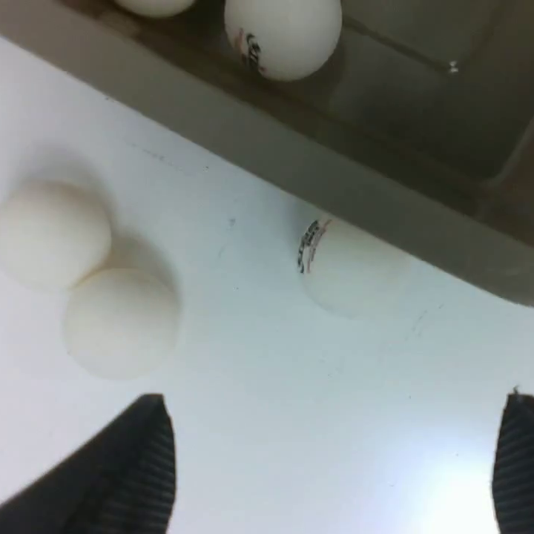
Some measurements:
Find the true width of the plain ball seen at (123, 310). Roughly is fine.
Approximately 39 millimetres

Checking: how far is the plain ball seen at (123, 310) from my camera right now? Roughly is fine.
Approximately 227 millimetres

